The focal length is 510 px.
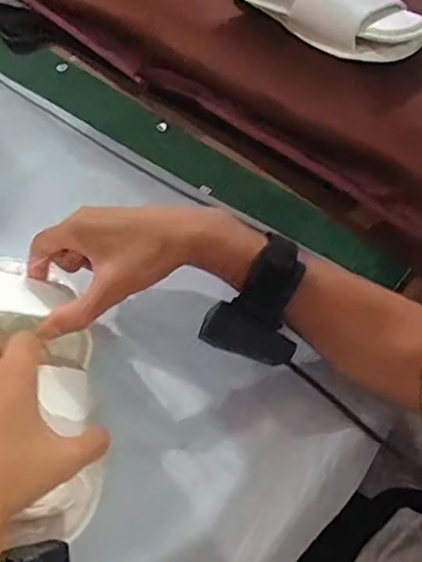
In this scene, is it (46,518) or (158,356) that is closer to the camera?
(46,518)

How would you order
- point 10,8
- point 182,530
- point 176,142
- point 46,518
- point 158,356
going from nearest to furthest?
point 46,518
point 182,530
point 158,356
point 176,142
point 10,8

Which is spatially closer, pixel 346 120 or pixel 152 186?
pixel 346 120

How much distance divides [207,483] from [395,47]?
16.27 inches

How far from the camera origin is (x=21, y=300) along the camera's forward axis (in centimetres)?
40.1

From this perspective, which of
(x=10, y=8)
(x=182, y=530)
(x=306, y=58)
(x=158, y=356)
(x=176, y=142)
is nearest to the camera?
(x=182, y=530)

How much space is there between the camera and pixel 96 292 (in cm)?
37.1

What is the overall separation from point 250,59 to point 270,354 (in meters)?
0.317

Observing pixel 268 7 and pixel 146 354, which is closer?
pixel 146 354

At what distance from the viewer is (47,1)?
2.153 ft

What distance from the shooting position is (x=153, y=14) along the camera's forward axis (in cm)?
60.7

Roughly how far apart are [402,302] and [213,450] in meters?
0.180

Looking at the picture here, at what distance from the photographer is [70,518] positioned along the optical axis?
0.324m

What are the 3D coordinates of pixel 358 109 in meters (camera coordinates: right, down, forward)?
(0.138, -0.160, 0.472)

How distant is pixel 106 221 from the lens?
388 millimetres

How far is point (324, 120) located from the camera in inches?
19.23

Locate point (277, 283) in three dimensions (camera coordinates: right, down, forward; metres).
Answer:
(0.050, 0.002, 0.382)

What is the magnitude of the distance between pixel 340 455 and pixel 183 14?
1.656ft

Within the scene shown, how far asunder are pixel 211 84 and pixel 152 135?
98 millimetres

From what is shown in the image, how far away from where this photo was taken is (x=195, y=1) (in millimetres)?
578

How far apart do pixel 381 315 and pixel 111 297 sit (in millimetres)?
197

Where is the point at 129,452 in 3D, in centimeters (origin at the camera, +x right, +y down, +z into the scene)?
(-5.8, 12.3, 37.3)

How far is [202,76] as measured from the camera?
552 millimetres
